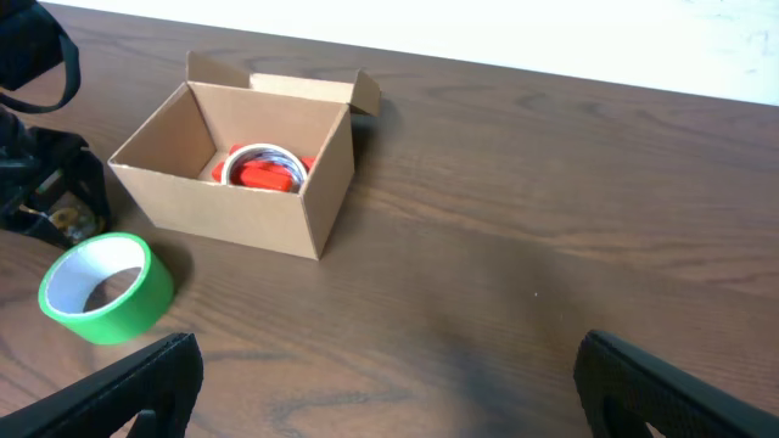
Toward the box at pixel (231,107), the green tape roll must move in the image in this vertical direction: up.
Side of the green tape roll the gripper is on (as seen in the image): right
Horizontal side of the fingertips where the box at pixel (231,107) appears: left
